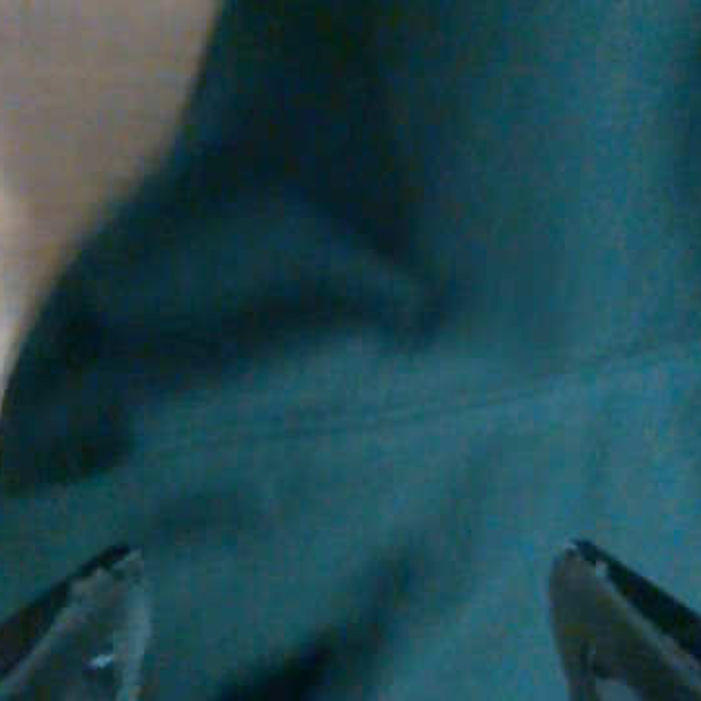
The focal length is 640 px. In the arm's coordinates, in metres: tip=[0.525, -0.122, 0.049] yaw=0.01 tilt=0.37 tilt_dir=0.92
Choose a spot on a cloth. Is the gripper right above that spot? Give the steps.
Cloth: pixel (478, 318)
Where the gripper would land: (294, 462)
Gap right in the picture ≈ 0.043 m
Gap up in the picture ≈ 0.033 m
Picture right, in the arm's axes = (cos(yaw), sin(yaw)) = (cos(0.01), sin(0.01)) = (1.000, 0.010)
Picture up, in the arm's axes = (-sin(yaw), cos(yaw)) = (-0.010, 1.000)
Move = gap right × picture right + gap up × picture up = 0.043 × (1.000, 0.010) + 0.033 × (-0.010, 1.000) = (0.043, 0.033) m
New position = tip + move = (0.525, -0.122) + (0.043, 0.033) = (0.568, -0.089) m
Length of the move = √(0.043² + 0.033²) = 0.054 m
Lined up (within 0.02 m)? 0.054 ≥ 0.02, so no
